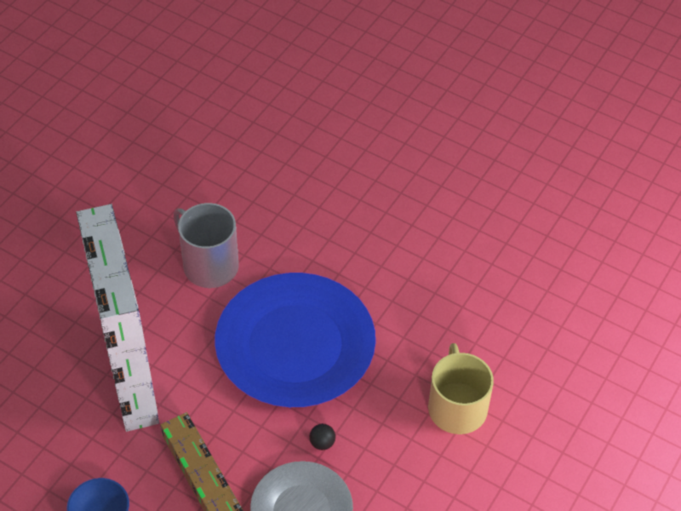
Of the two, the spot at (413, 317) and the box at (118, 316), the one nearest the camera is the box at (118, 316).
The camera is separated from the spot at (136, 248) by 2.26 meters.
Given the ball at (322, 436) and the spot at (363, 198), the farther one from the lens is the spot at (363, 198).
